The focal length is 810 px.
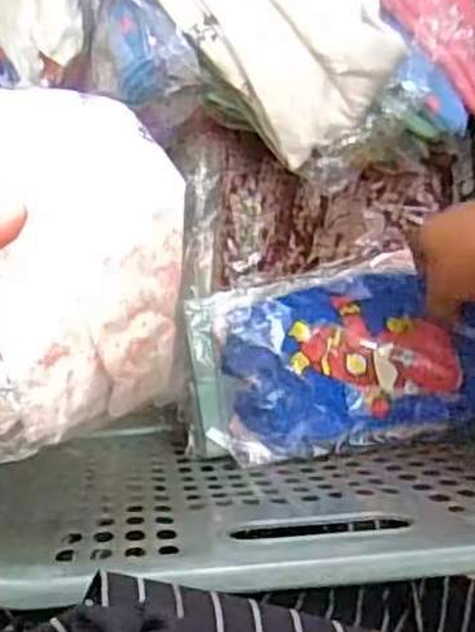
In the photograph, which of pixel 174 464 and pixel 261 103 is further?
pixel 174 464

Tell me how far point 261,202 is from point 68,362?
0.925ft

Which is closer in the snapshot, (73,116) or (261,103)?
(73,116)

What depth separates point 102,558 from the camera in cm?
36.5

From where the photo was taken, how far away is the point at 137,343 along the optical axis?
14.94 inches

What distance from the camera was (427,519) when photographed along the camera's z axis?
0.409 metres

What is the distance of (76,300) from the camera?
0.351m

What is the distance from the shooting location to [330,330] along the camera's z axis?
573mm

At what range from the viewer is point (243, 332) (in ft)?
1.841

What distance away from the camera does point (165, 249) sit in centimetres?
38.8

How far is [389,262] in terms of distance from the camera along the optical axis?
60.5 centimetres

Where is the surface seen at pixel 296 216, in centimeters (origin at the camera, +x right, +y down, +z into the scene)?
(4.4, -7.3, 61.0)

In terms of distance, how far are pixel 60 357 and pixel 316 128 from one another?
0.834ft

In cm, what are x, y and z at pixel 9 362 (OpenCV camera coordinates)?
(-9.5, 2.0, 33.3)

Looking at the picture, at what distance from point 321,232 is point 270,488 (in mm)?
212

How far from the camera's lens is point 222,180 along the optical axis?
1.951 ft

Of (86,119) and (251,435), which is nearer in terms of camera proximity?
(86,119)

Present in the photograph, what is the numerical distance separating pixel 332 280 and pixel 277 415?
10.1cm

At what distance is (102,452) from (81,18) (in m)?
0.316

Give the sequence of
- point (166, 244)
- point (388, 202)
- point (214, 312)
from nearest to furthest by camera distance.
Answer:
point (166, 244) < point (214, 312) < point (388, 202)

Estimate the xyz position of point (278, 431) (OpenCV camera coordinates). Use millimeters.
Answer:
(29, 83, 570)

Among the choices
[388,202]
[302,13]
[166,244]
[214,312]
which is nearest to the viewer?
[166,244]

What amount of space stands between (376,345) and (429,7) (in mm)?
222
